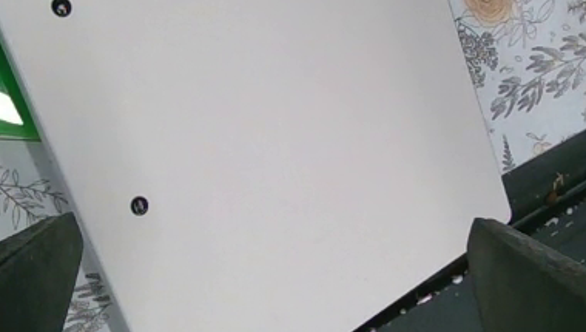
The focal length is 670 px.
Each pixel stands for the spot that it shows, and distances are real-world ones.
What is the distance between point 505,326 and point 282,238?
19.9 centimetres

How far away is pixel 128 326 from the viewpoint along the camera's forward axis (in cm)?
28.0

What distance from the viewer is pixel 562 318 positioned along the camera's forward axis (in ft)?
0.333

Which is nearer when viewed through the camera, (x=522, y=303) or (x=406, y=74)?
(x=522, y=303)

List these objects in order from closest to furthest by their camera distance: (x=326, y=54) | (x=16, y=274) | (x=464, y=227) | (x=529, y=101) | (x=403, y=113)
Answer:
(x=16, y=274)
(x=326, y=54)
(x=403, y=113)
(x=464, y=227)
(x=529, y=101)

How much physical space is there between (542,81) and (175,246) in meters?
0.261

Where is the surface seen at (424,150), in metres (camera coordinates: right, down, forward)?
(0.073, -0.009, 0.368)

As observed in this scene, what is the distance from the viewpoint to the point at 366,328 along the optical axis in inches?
14.27

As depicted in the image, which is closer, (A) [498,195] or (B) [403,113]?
(B) [403,113]

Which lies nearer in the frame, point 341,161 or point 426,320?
point 341,161

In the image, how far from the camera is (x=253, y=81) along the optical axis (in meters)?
0.308

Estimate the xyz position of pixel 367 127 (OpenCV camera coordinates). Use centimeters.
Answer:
(3.9, -2.0, 34.6)

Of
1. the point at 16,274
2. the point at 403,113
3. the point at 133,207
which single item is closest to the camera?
the point at 16,274

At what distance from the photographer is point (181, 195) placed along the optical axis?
11.41 inches

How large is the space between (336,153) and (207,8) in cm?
9.7

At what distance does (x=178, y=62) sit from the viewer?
0.939 ft

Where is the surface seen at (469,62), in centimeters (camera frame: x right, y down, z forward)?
(10.3, -6.1, 39.0)

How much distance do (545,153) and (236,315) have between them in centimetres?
23.9

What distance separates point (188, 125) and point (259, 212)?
0.177ft

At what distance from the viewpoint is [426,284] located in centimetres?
38.1

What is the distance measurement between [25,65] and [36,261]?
0.490ft

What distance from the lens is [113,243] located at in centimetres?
27.3

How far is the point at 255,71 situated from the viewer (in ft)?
1.013
